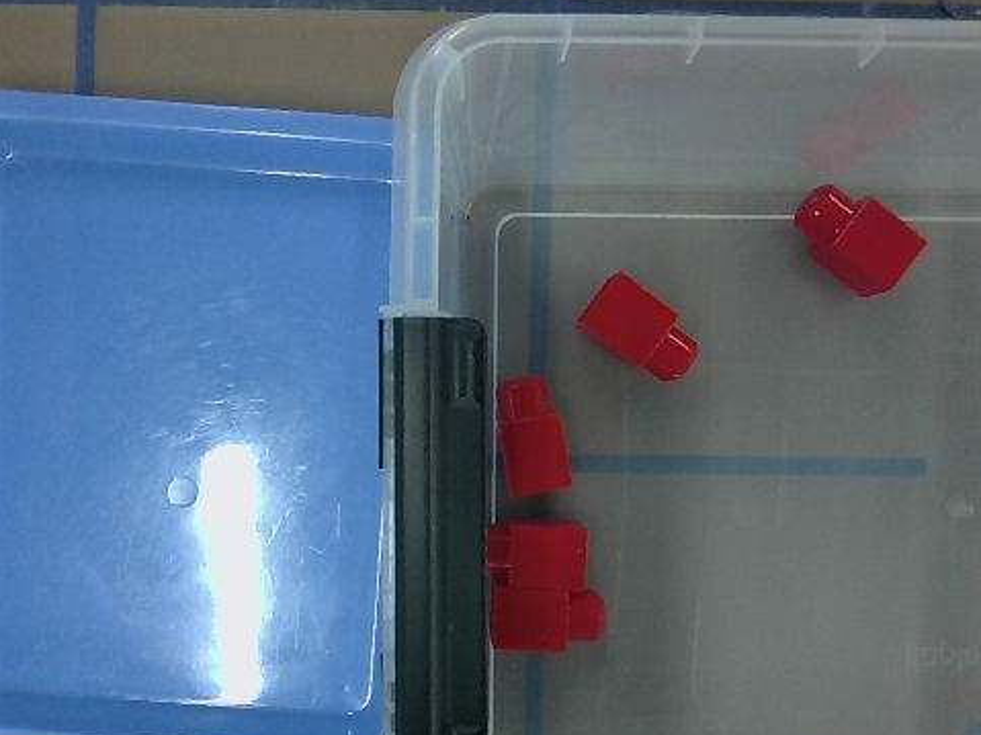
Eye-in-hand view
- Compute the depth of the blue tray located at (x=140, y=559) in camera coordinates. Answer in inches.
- 19.9 in
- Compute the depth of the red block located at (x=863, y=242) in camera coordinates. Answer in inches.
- 18.3 in
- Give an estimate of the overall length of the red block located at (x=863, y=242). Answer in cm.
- 5.9 cm
